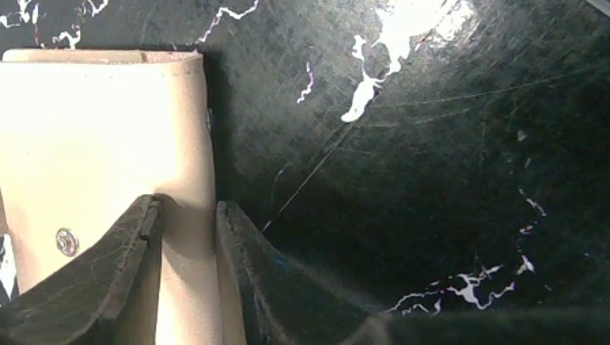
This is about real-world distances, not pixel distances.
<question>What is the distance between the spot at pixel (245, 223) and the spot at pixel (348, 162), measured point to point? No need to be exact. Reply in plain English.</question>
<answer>Approximately 27 mm.</answer>
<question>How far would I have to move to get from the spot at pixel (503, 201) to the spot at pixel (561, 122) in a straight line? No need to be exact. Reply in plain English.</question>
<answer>I get 18 mm.</answer>
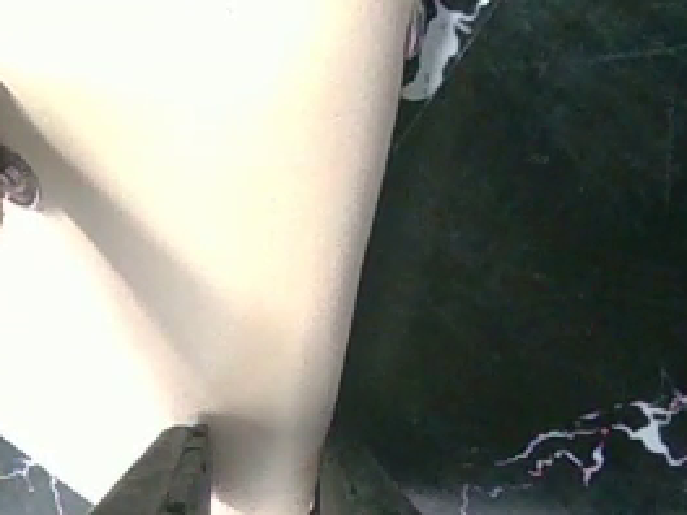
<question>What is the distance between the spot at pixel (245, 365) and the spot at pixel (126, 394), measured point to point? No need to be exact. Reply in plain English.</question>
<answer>Approximately 25 mm.</answer>
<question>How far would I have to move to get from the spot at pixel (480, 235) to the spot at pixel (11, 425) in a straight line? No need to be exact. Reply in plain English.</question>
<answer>I get 91 mm.</answer>
